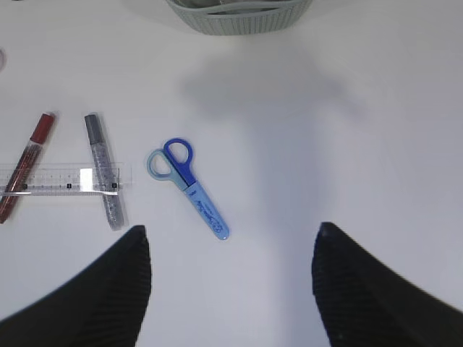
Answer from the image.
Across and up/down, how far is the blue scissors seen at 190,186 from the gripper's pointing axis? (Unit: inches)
left by 1.5 and down by 4.4

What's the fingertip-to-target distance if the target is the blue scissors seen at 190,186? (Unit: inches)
10.5

